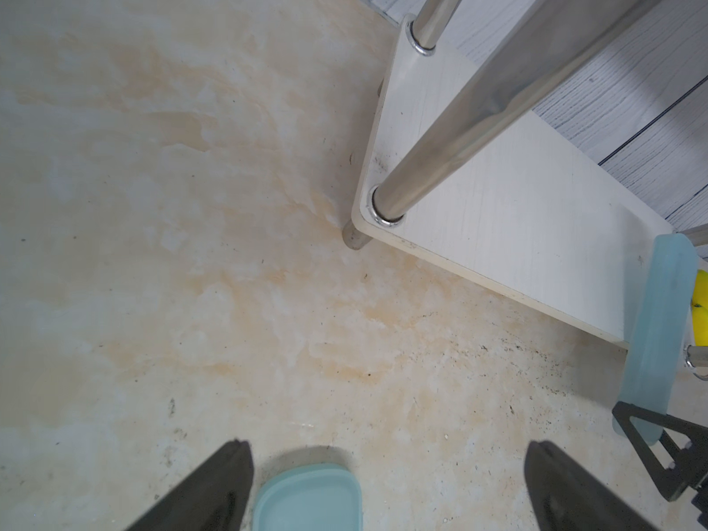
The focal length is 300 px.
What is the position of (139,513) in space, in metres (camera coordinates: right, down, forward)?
(-0.124, 0.134, 0.177)

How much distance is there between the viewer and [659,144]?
0.408m

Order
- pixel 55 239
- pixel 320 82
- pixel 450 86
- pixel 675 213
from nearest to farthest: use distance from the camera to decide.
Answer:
pixel 55 239 → pixel 450 86 → pixel 320 82 → pixel 675 213

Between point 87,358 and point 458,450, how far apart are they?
285 millimetres

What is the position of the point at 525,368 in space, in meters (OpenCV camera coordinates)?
(0.193, 0.109, 0.314)

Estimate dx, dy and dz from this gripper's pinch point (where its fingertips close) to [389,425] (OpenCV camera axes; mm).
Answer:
(22, 71, 151)

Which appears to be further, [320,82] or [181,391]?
[320,82]

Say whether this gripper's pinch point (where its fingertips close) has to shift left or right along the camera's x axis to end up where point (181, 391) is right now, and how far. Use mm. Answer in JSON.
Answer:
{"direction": "left", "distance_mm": 119}

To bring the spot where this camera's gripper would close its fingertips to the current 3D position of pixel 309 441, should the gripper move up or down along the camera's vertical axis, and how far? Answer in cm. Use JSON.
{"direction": "down", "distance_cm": 6.7}

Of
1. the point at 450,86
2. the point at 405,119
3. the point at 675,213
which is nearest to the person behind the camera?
the point at 405,119

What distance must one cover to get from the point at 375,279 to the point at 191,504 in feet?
0.694

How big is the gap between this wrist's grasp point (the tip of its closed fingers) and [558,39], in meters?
0.136

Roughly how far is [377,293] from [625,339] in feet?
0.909

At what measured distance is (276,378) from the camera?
0.220 metres

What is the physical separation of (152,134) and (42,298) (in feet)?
0.383

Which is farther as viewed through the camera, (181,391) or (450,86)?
(450,86)

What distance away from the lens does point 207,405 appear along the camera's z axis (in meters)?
0.201

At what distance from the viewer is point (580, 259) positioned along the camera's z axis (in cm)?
28.9

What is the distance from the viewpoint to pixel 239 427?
205 mm

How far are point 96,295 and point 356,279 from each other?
0.172m

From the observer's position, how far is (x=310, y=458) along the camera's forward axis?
0.216 metres

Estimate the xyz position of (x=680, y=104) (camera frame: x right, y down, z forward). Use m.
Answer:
(0.425, -0.197, 0.360)

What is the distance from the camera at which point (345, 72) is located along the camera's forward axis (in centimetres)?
30.6

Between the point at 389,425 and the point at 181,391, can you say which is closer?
the point at 181,391

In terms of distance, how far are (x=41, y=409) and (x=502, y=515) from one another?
357 millimetres

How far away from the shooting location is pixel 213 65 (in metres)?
0.255

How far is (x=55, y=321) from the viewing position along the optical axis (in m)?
0.185
